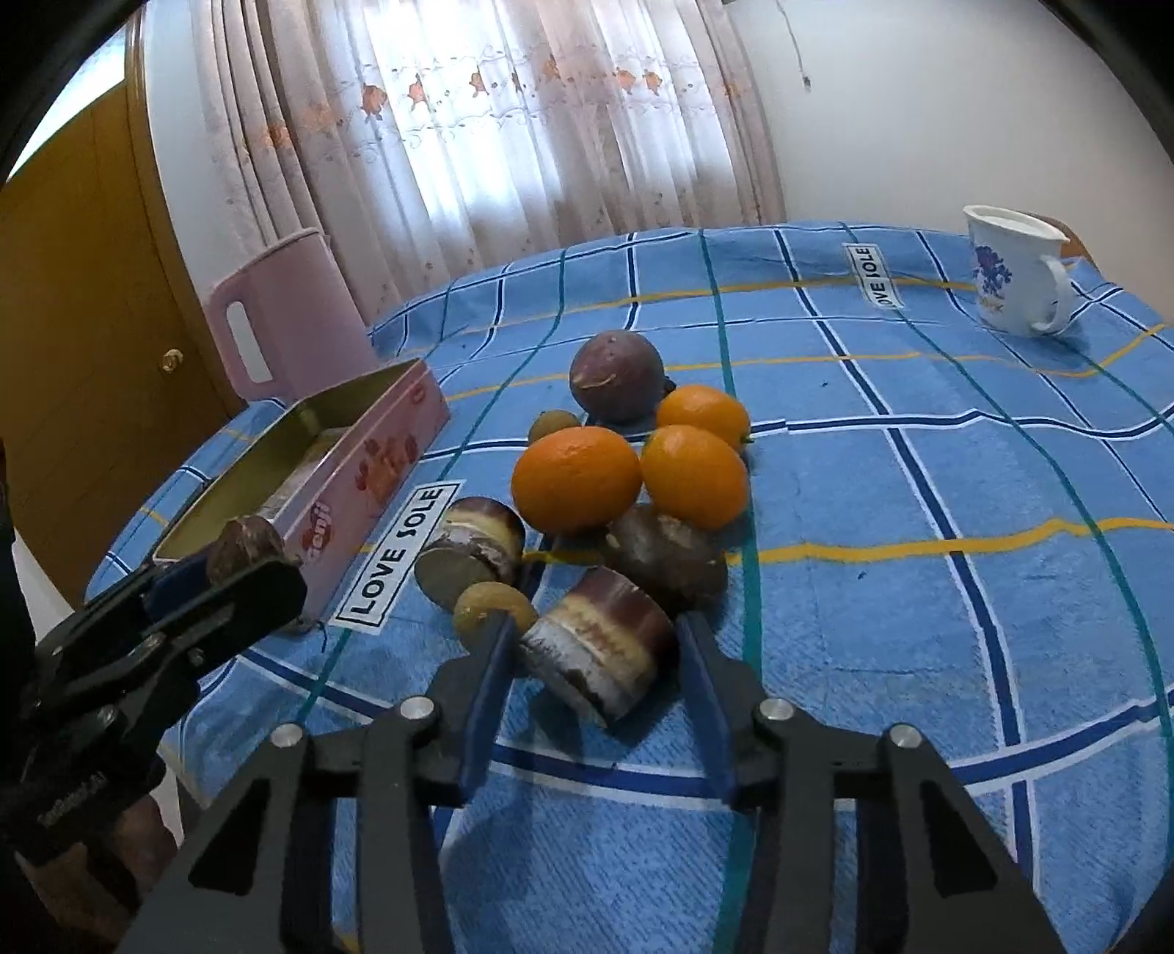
### Which one is more in the foreground, the purple fruit located at (617,372) or the pink kettle located at (307,326)?
the purple fruit

### check: width of the purple fruit located at (617,372) < 10cm? (yes/no)
yes

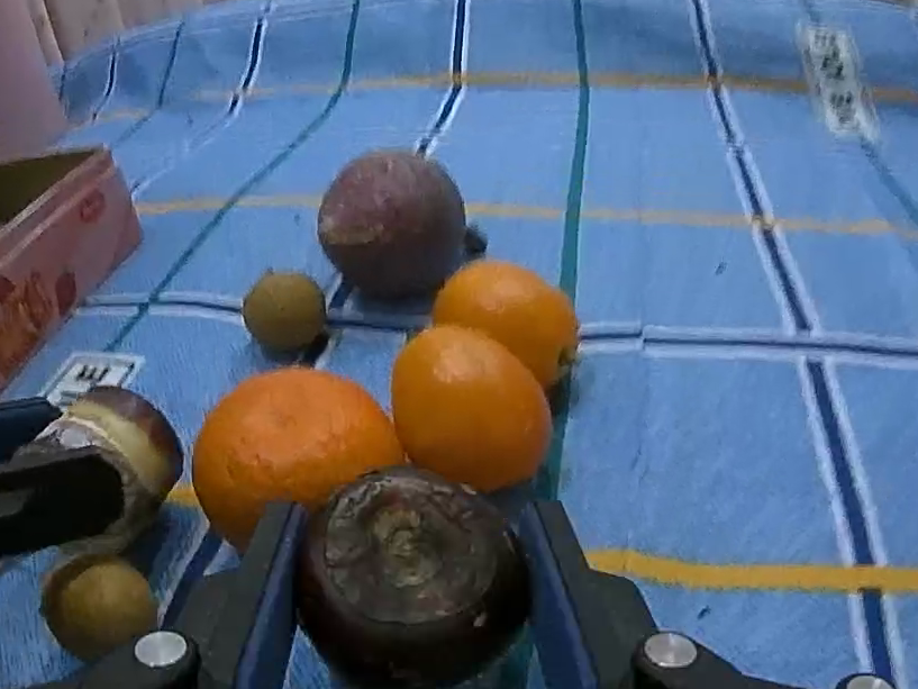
### Which one is more in the foreground, the orange fruit located at (290,435) or the purple fruit located at (390,211)?
the orange fruit

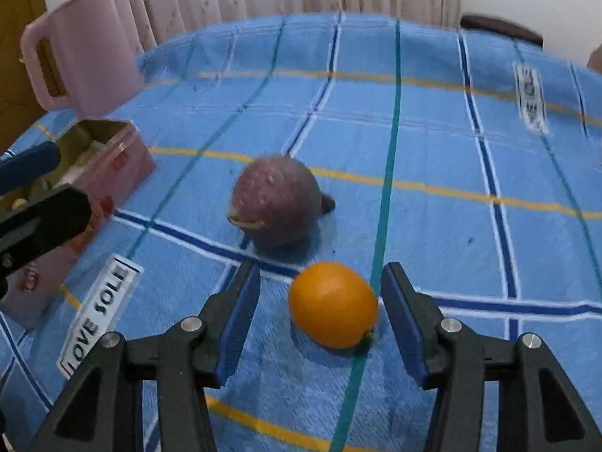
### Which one is more in the foreground, the purple fruit located at (277,204) or the orange located at (332,304)?
the orange

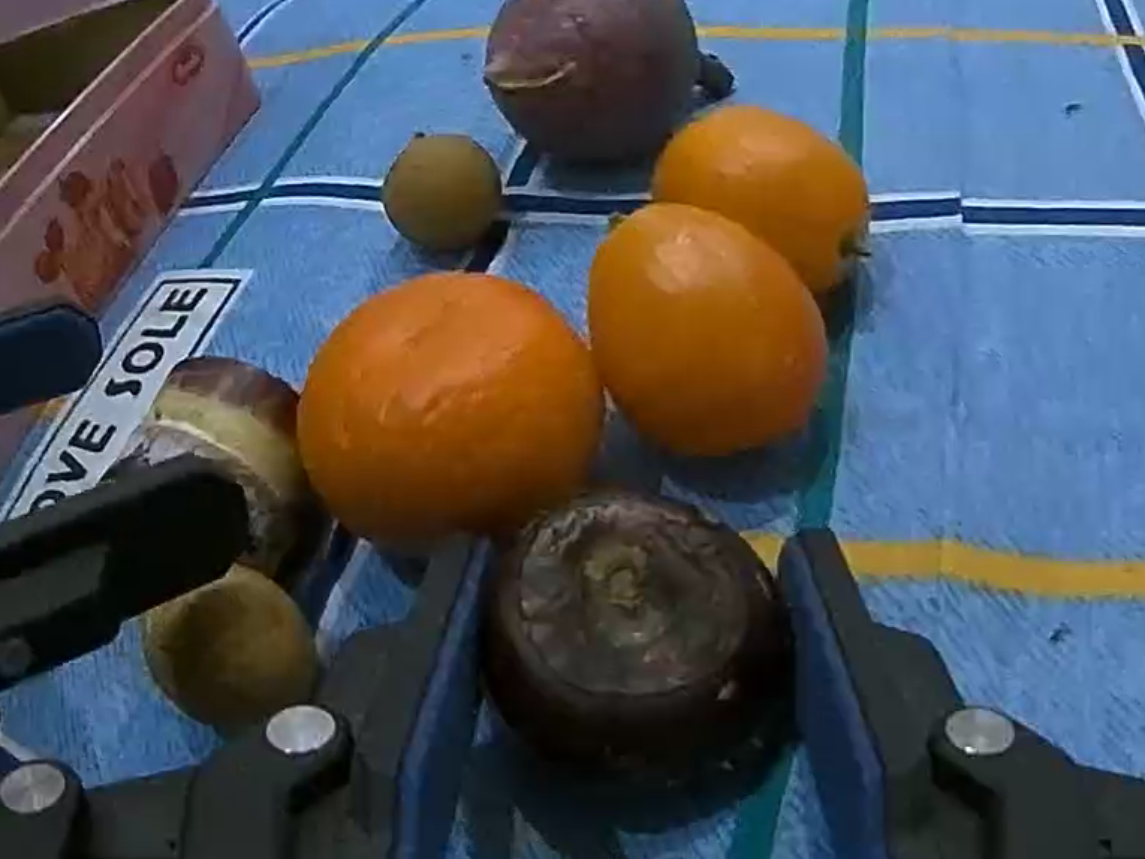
### Which one is more in the foreground, the orange fruit located at (707,335) or the purple fruit located at (599,66)?
the orange fruit

